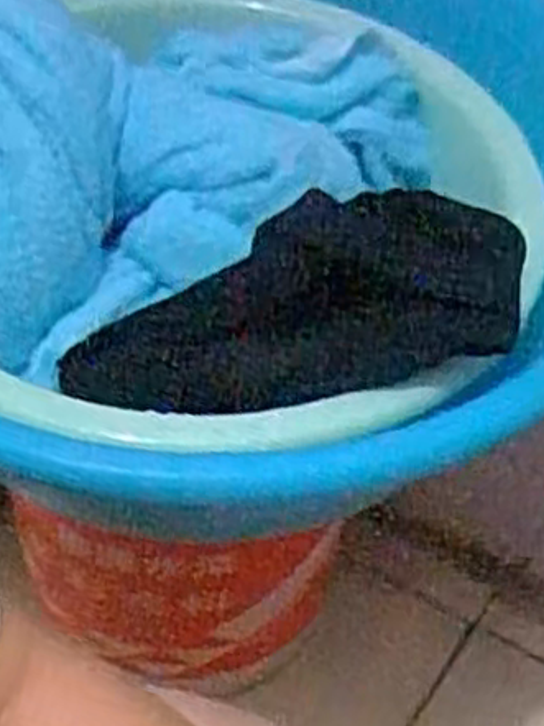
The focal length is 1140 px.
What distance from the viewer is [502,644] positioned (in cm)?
98.0

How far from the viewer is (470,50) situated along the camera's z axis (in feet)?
2.315

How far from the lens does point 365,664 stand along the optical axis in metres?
1.017

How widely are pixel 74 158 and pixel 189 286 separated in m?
0.082

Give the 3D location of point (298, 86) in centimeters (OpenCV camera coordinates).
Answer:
(1.3, -14.1, 60.6)

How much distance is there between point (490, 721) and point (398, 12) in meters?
0.590

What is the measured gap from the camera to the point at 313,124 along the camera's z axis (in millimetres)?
612

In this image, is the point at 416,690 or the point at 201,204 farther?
the point at 416,690

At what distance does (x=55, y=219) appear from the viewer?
560 millimetres

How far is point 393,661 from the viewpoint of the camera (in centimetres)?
101.1

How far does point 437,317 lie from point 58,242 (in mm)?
187

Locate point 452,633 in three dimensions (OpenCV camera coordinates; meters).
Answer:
(0.161, 0.240, 0.996)

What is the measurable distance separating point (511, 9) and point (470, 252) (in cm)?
19.2

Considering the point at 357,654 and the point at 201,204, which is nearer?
the point at 201,204

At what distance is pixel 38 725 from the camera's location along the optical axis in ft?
1.069

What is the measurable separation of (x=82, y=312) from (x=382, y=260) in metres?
0.146

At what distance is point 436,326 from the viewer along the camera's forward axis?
51.5cm

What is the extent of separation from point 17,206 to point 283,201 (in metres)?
0.129

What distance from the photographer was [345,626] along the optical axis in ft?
3.365

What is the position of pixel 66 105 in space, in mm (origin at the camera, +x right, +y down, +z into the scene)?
(-99, -122, 559)
